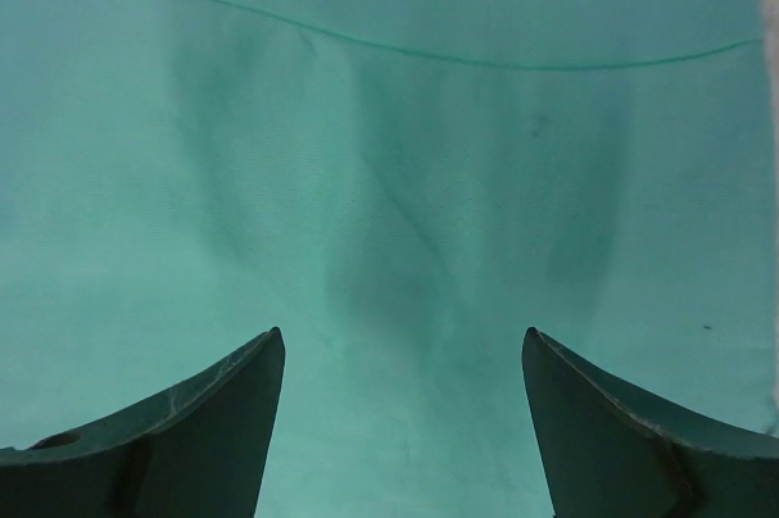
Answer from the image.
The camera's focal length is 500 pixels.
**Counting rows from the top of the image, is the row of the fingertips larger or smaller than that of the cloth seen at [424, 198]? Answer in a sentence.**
The row number is larger for the fingertips.

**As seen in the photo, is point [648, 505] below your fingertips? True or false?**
True.

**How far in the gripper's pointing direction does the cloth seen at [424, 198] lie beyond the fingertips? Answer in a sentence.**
The remaining forward travel before the fingers are even with the cloth seen at [424, 198] is 4.8 cm.

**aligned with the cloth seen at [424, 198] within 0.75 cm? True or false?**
False.

